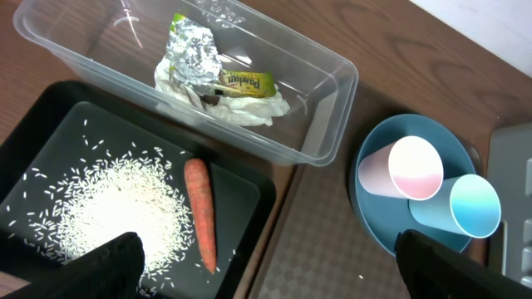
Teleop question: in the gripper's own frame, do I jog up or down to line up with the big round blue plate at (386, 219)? down
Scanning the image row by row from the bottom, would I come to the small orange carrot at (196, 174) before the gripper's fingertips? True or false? False.
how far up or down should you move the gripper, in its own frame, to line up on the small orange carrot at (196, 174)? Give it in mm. down by 89
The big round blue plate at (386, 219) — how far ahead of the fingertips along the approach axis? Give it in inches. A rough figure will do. 9
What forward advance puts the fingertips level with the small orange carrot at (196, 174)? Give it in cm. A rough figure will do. 19
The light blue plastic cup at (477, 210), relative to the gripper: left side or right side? right
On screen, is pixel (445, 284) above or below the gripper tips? Below.
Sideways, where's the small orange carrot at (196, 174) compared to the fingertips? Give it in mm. left by 81
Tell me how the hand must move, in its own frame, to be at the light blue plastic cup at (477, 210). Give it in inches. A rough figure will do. right by 11; down by 6; forward by 8
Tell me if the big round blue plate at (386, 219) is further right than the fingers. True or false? True.
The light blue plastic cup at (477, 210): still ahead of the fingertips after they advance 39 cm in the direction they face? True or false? False.
